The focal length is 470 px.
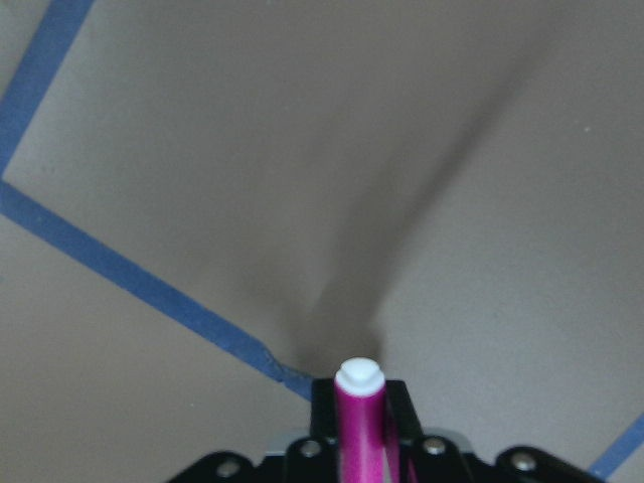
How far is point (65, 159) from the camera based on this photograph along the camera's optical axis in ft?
0.470

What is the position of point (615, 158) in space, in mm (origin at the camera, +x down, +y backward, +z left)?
(-26, -145, -91)

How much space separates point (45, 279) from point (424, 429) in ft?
0.453

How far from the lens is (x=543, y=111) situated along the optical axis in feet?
0.462

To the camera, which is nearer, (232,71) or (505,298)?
(232,71)

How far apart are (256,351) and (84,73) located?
102 millimetres

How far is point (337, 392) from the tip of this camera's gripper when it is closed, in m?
0.023

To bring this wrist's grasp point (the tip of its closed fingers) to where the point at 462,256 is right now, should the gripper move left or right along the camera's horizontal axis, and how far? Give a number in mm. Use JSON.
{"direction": "right", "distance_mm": 34}

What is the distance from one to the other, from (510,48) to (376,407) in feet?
0.369

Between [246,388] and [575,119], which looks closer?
[575,119]

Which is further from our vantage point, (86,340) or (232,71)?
(86,340)

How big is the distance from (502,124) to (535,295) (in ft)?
0.192

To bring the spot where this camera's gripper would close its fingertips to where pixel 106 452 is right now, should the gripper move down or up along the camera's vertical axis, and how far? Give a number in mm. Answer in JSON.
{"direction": "down", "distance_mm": 21}

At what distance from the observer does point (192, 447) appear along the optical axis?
0.173m

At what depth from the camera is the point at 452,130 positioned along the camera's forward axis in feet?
0.466

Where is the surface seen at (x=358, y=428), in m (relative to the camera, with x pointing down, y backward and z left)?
(0.056, -0.140, -0.010)

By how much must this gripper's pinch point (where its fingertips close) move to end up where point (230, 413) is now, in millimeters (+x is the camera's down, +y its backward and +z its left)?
(4, -9, 45)

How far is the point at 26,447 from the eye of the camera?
17.2cm

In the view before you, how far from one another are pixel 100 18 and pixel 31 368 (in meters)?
0.119

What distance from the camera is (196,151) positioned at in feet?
0.470

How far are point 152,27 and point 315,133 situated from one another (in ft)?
0.180

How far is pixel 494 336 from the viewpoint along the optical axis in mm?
161

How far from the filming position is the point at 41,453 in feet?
0.567

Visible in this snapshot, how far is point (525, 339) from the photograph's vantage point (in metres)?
0.162

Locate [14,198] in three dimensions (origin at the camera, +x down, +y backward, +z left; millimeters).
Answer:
(-13, -146, 97)
